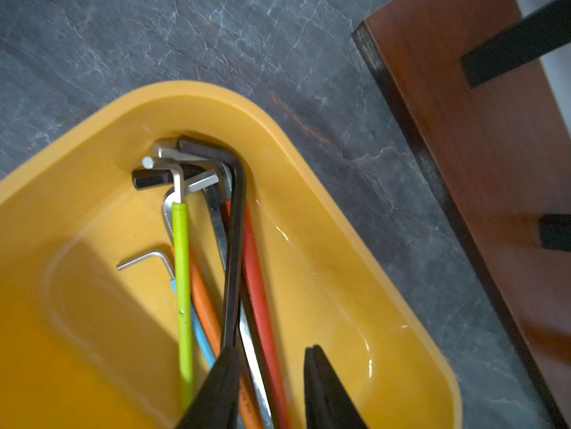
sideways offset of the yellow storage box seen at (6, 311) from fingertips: Left 0.12 m
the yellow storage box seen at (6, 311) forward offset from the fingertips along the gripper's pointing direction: 0.02 m
